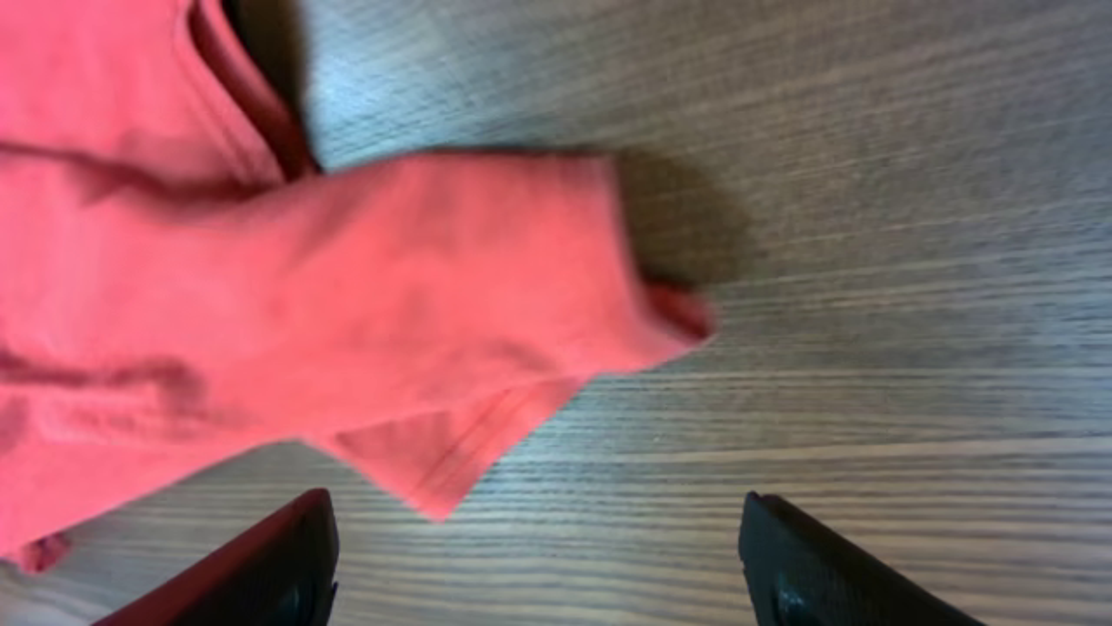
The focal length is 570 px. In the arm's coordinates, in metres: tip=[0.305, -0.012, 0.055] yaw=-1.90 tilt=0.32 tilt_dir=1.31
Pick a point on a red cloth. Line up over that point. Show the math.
Red cloth: at (376, 310)
Where the gripper would land: (624, 352)
Offset right in the image ≈ -0.072 m
Offset up in the image ≈ 0.002 m
Image right, in the arm's axes = (cos(yaw), sin(yaw)) = (cos(-1.90), sin(-1.90)) = (-0.323, -0.946)
Image up, in the arm's axes = (-sin(yaw), cos(yaw)) = (0.946, -0.323)
Move = offset right * image right + offset up * image up = -0.072 * (-0.323, -0.946) + 0.002 * (0.946, -0.323) = (0.025, 0.067) m
Goal = tip + move = (0.305, -0.012) + (0.025, 0.067) = (0.330, 0.055) m
Length of the move = sqrt(0.025^2 + 0.067^2) = 0.072 m
Lined up already (within 0.02 m)? 0.072 >= 0.02, so no
